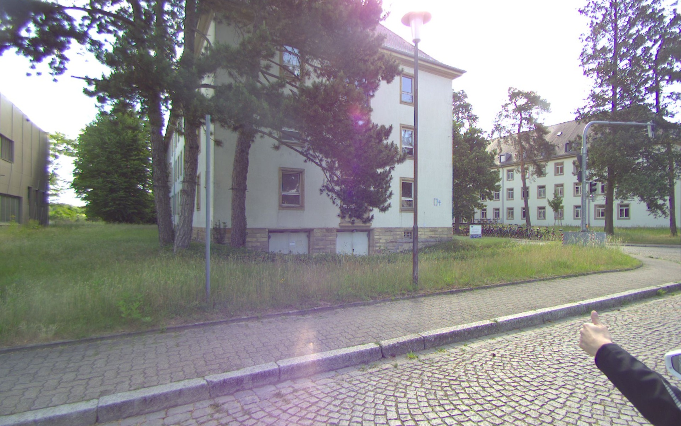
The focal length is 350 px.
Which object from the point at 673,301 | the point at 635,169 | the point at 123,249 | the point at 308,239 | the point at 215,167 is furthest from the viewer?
the point at 635,169

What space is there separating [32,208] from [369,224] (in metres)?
32.5

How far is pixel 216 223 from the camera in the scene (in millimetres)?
17544

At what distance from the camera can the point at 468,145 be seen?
39787 millimetres

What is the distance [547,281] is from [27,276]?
10850mm

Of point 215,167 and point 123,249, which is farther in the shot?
point 215,167

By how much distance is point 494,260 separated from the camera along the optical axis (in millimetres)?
10313

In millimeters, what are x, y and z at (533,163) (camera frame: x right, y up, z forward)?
(28715, 7587, 52724)

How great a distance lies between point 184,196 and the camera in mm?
12145

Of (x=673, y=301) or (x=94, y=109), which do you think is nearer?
(x=673, y=301)

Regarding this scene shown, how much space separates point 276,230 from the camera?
19.5 m

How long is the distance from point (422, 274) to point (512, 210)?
64.4 metres

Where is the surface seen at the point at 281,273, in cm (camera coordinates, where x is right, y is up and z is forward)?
(-134, -121, 765)

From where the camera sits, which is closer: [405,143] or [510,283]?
[510,283]

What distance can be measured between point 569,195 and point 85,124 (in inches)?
2739

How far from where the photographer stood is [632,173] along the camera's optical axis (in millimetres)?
26326

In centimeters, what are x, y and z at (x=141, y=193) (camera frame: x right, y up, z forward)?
(-3177, 337, 5503)

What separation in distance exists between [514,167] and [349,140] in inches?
2017

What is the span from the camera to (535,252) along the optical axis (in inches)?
462

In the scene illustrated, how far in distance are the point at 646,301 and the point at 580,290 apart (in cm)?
117

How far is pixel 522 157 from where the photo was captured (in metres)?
51.9

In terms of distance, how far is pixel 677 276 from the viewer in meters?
9.18

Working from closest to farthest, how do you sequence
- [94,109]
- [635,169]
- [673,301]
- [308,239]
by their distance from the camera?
[673,301]
[94,109]
[308,239]
[635,169]
